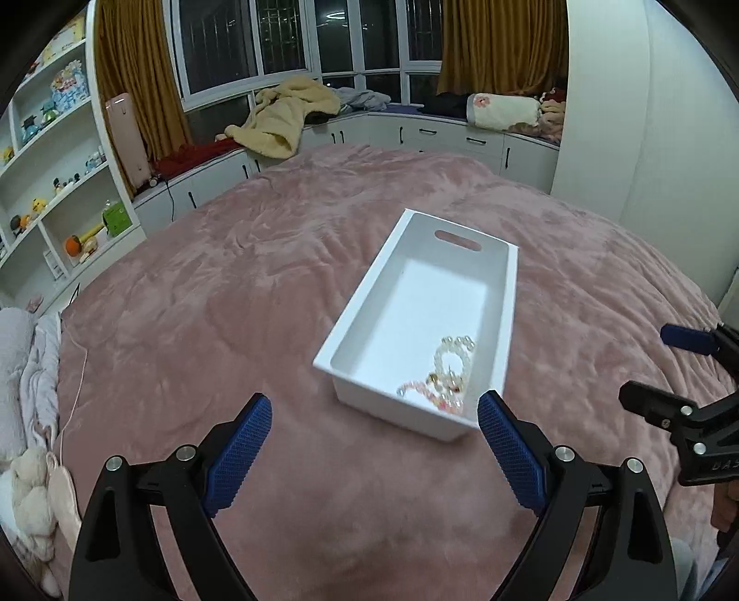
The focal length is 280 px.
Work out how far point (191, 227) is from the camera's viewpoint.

74.4 cm.

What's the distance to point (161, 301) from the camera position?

52.3 cm.

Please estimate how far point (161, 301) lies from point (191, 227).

34.8 cm.

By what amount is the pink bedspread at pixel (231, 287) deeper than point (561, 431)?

17.4 cm.

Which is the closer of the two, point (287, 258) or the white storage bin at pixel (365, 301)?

The white storage bin at pixel (365, 301).

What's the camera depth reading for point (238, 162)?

127.3 cm.

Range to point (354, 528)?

24.8 cm.

